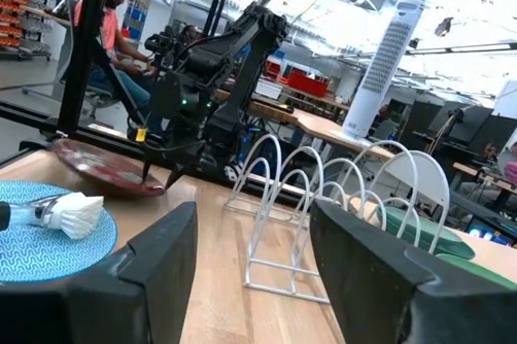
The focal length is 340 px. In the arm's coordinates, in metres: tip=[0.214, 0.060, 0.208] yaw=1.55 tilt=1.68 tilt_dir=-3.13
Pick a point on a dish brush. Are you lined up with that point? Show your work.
Dish brush: at (69, 212)
Where the gripper would land if it went straight down: below the image
Gap right in the image ≈ -0.148 m
Gap up in the image ≈ 0.272 m
Image right, in the arm's axes = (cos(yaw), sin(yaw)) = (cos(1.55), sin(1.55)) = (0.021, 1.000)
Image up, in the arm's axes = (-sin(yaw), cos(yaw)) = (-1.000, 0.021)
Move = gap right * image right + gap up * image up = -0.148 * (0.021, 1.000) + 0.272 * (-1.000, 0.021) = (-0.275, -0.142) m
Target = tip + move = (0.214, 0.060) + (-0.275, -0.142) = (-0.061, -0.082) m
Distance to move = sqrt((-0.275)^2 + (-0.142)^2) = 0.309 m
Lined up (within 0.02 m)? 0.309 >= 0.02, so no
